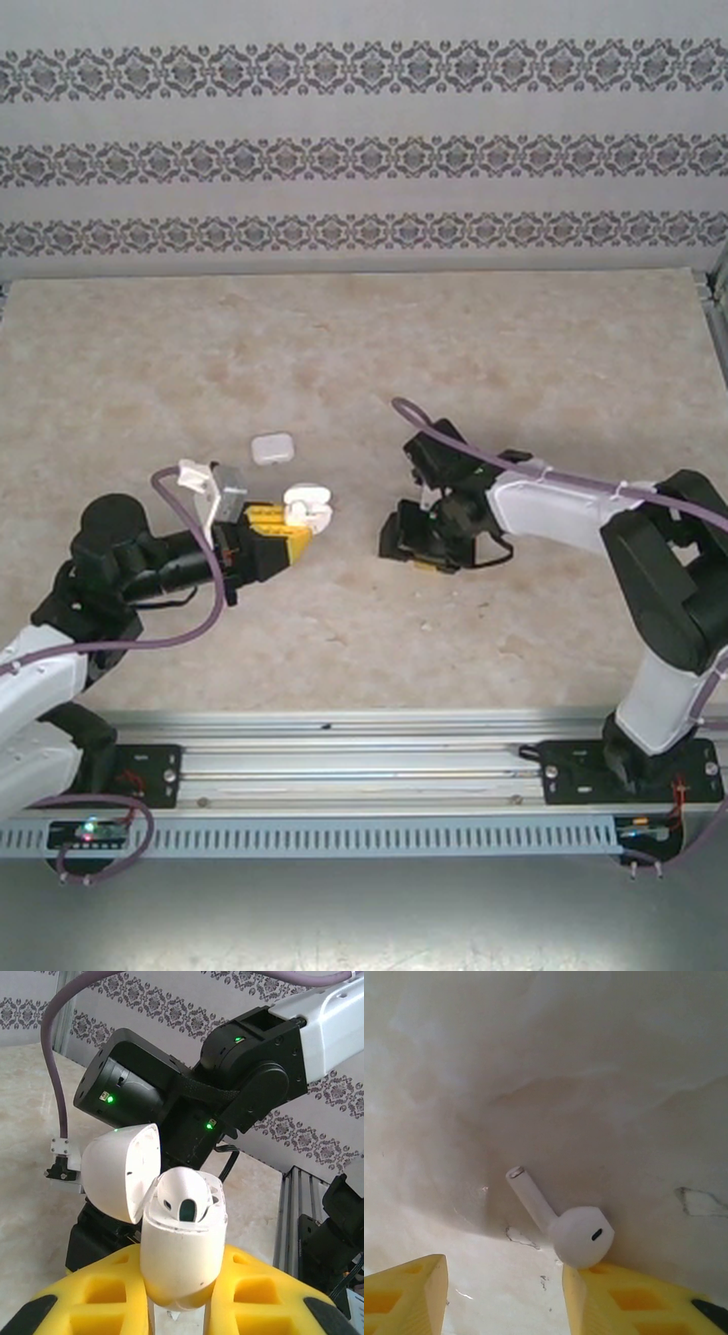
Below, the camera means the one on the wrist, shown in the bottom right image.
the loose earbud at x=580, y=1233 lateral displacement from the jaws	Right 2 centimetres
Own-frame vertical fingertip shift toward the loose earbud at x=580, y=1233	Up
